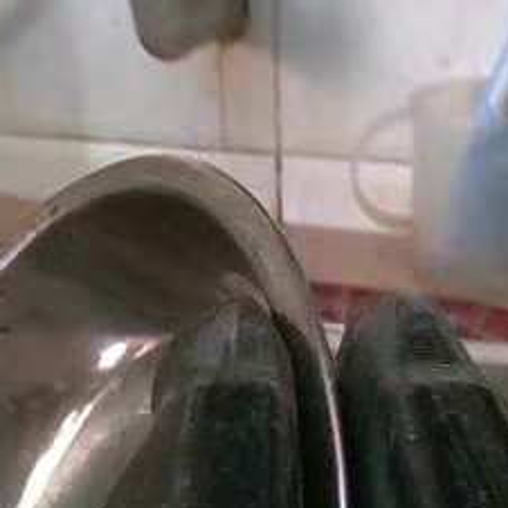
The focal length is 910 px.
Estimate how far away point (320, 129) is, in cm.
43.2
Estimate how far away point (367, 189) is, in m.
0.43
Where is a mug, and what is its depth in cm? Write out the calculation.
Position in the image: (486, 225)
Endpoints: (450, 84), (469, 294)
Size in the image = √((469 − 450)² + (294 − 84)²) = 211 px
Actual size ≈ 8.7 cm
Depth = focal length × actual size ÷ size in the image = 910 × 8.7 ÷ 211 = 37.5 cm
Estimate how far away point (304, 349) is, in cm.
9.1
